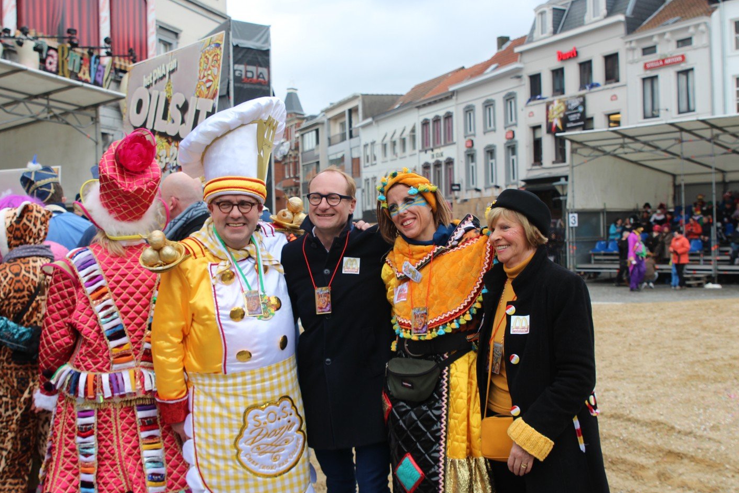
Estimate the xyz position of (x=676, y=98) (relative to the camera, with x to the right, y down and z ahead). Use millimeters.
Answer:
(11592, -5595, 23666)

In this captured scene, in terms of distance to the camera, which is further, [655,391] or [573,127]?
[573,127]

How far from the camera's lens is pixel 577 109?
88.8ft

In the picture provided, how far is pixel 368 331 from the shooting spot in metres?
2.79

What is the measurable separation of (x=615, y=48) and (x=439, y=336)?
26627 millimetres

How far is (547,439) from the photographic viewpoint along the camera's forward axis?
7.51ft

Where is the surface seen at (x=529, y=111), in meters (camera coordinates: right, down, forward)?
(7.51, -6.35, 29.26)

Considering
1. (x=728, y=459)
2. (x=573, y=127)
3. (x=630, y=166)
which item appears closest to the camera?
(x=728, y=459)

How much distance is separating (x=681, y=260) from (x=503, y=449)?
50.3ft

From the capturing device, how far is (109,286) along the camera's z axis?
8.76 feet

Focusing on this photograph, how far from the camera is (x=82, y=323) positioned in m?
2.64

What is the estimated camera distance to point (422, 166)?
38053mm

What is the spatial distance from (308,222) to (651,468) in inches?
109

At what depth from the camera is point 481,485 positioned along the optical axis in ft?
8.11

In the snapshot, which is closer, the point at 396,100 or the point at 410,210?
the point at 410,210

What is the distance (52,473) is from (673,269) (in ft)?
53.7

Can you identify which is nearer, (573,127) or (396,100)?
(573,127)

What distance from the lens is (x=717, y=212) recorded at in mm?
20181

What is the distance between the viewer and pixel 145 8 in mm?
15191

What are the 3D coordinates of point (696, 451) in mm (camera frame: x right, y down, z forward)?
(2219, 1393, 4285)

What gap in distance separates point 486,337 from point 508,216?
0.50 metres

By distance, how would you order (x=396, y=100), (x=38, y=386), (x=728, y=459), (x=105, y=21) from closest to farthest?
(x=38, y=386), (x=728, y=459), (x=105, y=21), (x=396, y=100)

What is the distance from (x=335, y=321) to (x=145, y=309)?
0.85 m
